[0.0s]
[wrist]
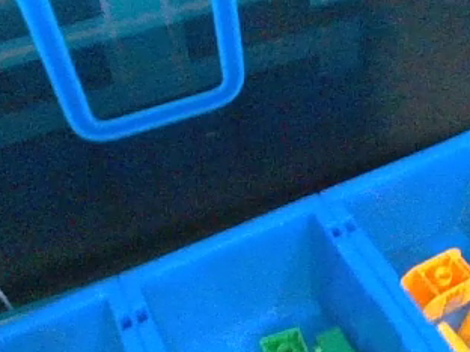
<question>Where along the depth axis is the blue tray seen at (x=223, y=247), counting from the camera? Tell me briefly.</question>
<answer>40.2 cm or so.</answer>
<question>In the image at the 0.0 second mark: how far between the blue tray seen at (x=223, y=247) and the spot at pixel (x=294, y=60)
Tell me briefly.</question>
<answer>Just about 15.5 cm.</answer>
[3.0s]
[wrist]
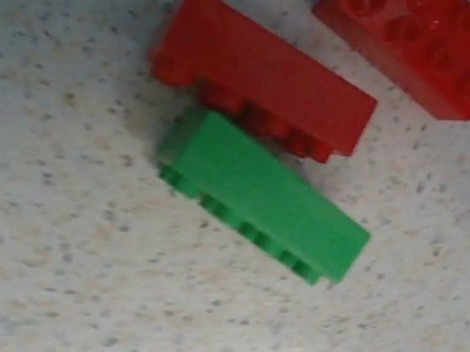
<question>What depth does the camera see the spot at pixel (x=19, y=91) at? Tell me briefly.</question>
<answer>17.4 cm.</answer>
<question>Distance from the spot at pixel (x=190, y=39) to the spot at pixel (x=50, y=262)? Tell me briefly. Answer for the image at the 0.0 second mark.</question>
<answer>Estimated: 23.4 cm.</answer>
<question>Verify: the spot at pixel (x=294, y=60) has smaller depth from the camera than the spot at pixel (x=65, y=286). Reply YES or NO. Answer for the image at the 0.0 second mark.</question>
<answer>YES</answer>
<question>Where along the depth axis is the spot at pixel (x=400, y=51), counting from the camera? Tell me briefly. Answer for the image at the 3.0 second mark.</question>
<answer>18.7 cm.</answer>
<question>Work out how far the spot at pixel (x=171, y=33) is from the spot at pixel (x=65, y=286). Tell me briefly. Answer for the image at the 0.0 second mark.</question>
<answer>My estimate is 26.3 cm.</answer>
